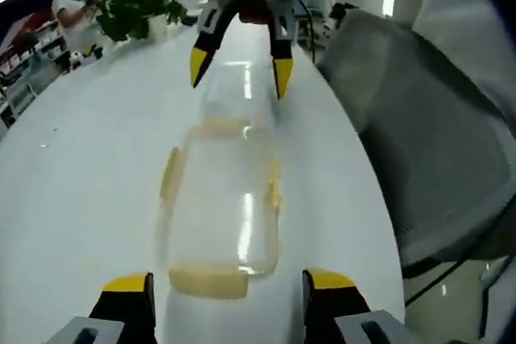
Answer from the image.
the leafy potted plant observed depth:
51 cm
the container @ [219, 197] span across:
12 cm
